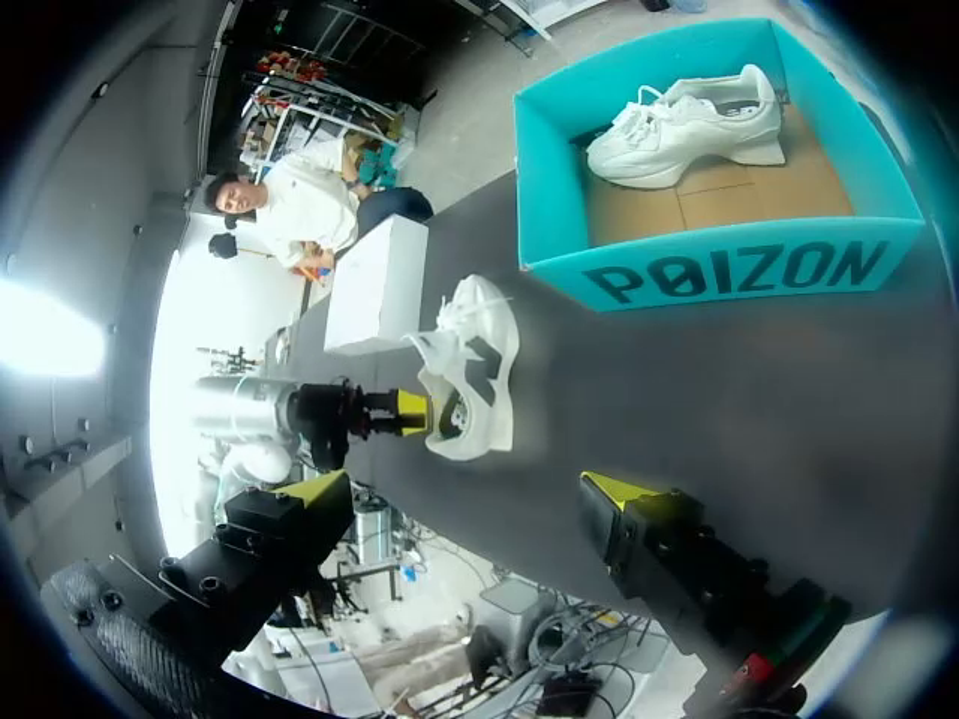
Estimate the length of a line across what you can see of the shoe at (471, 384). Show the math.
Physical span ≈ 26.0 cm
Edges: (455, 290), (483, 454)
Span in pixels = √((483 − 455)² + (454 − 290)²) = 166 px
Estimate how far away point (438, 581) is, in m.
1.70
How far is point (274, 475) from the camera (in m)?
0.42
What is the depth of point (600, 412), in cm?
36.7
